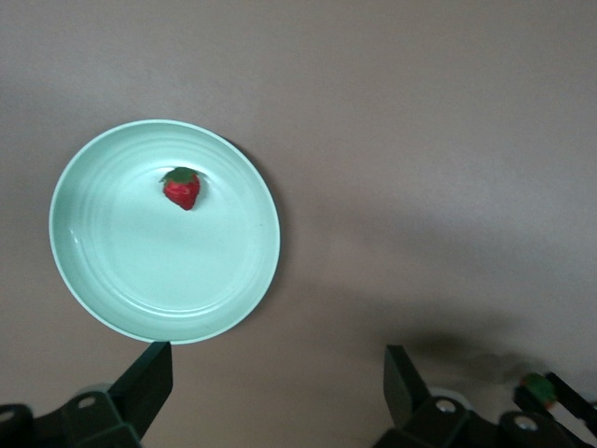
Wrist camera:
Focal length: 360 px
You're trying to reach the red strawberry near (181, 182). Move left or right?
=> From what I can see, left.
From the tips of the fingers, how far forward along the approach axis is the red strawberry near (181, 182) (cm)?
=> Roughly 14.1 centimeters.
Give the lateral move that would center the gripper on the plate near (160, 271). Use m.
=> Best guess: 0.121 meters to the left.
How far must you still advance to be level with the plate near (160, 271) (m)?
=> Approx. 0.172 meters.
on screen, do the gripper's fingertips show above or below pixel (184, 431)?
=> The gripper's fingertips appear above pixel (184, 431) in the frame.
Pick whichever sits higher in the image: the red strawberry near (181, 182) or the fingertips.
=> In the image, the red strawberry near (181, 182) appears higher than the fingertips.
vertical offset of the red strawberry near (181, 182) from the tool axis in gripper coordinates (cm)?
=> The gripper should go 8.8 centimeters up.
